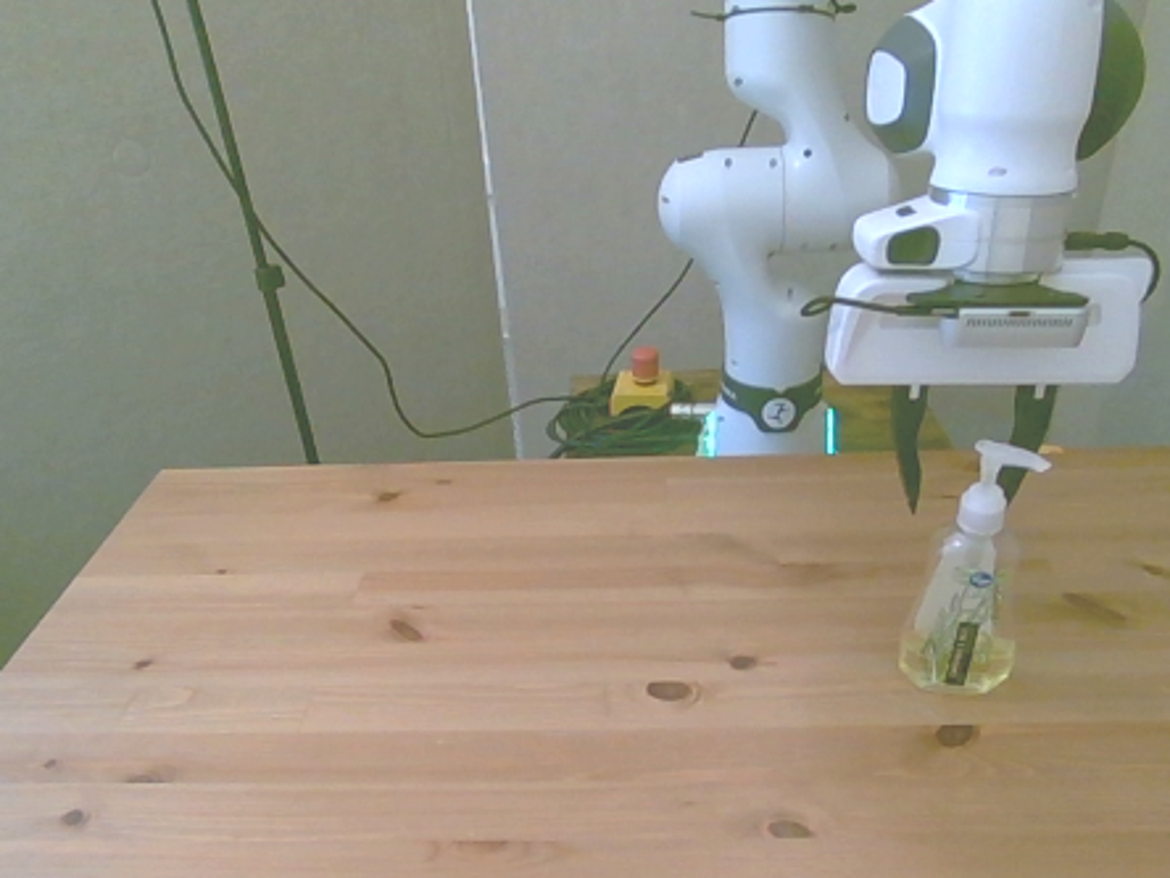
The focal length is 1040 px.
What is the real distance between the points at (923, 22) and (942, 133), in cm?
7.6
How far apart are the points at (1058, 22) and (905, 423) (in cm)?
25.0
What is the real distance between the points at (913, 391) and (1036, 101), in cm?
18.9
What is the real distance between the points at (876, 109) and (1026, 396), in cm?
21.3
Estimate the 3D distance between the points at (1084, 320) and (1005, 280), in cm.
6.6
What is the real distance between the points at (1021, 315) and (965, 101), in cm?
13.9
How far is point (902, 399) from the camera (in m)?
0.70
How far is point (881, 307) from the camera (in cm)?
66.6
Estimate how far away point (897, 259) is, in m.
0.64
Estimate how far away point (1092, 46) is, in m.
0.58
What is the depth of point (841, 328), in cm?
66.7
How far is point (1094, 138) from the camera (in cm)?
69.0
